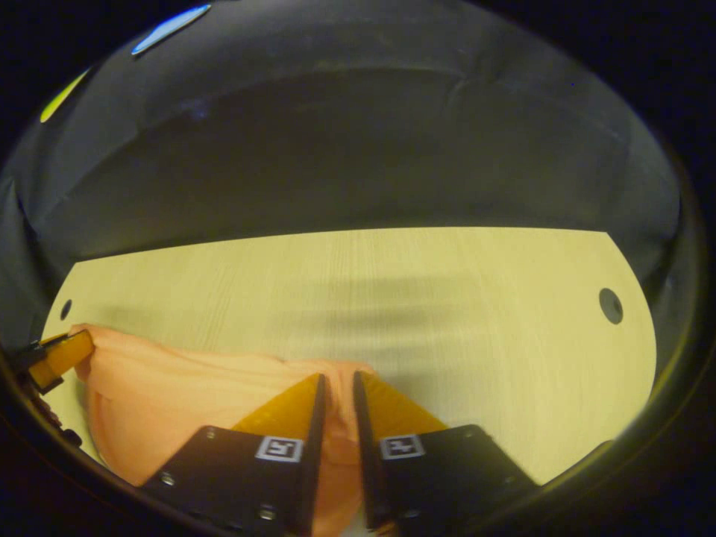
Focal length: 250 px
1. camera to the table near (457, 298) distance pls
approximately 7 inches
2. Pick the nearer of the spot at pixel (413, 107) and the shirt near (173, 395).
the shirt near (173, 395)
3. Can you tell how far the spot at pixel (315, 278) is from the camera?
approximately 8 inches
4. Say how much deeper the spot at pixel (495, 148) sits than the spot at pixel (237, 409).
approximately 2 inches
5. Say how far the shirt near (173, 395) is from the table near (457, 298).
approximately 10 inches
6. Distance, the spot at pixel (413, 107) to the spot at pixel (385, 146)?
approximately 2 inches
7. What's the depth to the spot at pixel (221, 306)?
approximately 8 inches
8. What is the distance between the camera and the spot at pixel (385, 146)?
approximately 7 inches
